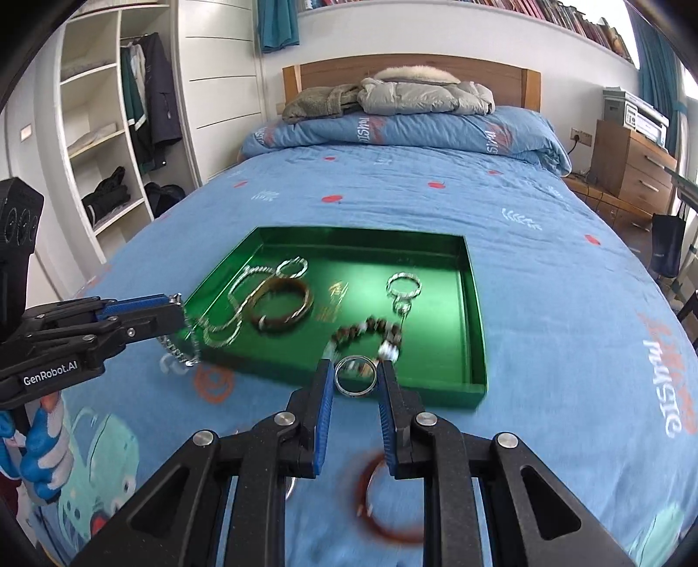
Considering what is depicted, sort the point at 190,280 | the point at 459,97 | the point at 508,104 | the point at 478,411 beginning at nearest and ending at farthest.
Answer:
the point at 478,411, the point at 190,280, the point at 459,97, the point at 508,104

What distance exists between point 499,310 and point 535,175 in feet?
2.667

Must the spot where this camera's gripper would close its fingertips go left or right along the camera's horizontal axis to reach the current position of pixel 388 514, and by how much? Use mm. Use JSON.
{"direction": "right", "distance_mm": 20}

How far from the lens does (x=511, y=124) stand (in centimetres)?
82.4

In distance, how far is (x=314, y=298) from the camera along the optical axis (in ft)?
0.964

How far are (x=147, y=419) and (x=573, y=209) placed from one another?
0.929m

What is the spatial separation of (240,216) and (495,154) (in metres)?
1.009

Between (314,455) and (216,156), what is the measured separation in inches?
64.58

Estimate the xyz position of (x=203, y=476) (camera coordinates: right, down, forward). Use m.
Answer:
(-0.035, 0.041, 0.045)

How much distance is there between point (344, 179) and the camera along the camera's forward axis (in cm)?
63.2

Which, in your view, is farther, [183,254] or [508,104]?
[508,104]

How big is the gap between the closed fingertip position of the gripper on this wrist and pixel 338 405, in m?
0.083

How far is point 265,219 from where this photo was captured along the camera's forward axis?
0.474m

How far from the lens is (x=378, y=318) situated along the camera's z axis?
26.4cm

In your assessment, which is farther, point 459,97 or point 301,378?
point 459,97

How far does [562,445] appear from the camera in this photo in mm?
143

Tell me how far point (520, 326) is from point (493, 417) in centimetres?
11.2

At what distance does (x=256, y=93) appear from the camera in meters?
1.353

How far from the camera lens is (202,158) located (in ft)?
3.740

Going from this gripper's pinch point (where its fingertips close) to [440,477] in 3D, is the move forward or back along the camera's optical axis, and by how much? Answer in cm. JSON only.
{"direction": "back", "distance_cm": 8.1}

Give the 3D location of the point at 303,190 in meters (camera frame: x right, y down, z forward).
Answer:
(-0.120, -0.250, 0.585)

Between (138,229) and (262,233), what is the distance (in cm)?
125.5

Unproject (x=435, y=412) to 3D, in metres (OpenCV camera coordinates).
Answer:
(0.061, 0.087, 0.184)

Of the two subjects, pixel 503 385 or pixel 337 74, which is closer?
pixel 503 385

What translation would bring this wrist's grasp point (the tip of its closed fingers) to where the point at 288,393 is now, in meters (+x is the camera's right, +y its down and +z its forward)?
(-0.056, 0.042, 0.077)

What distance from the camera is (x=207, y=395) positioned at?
0.205 meters

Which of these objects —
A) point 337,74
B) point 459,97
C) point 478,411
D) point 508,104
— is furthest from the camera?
point 337,74
